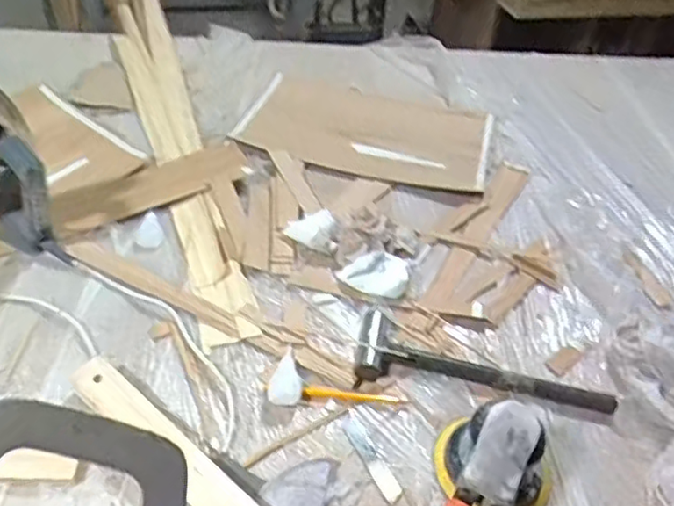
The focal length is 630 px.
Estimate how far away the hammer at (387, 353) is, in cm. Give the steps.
Edges: (353, 367), (617, 400)
Physical size across the line of sight ≈ 30.9 cm
Size in the image = √((617 - 353)² + (400 - 367)²) = 266 px
Distance from the camera = focal length × physical size / size in the image = 630 × 30.9 / 266 = 73.2 cm
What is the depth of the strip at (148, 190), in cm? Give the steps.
Edges: (51, 220), (247, 160)
Physical size across the line of sight ≈ 31.0 cm
Size in the image = √((247 - 51)² + (220 - 160)²) = 205 px
Distance from the camera = focal length × physical size / size in the image = 630 × 31.0 / 205 = 95.3 cm
